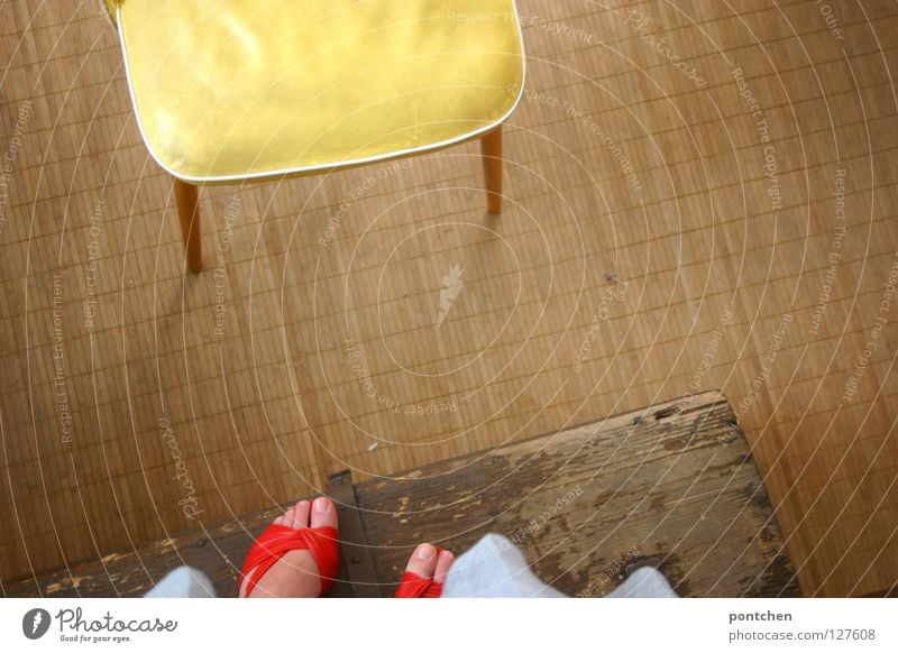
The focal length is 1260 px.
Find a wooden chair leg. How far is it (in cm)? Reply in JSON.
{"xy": [190, 222], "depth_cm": 147.6}
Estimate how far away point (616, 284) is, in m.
1.61
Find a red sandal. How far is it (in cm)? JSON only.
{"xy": [286, 543], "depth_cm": 141.6}
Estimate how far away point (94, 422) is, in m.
1.56
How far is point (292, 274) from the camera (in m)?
1.60
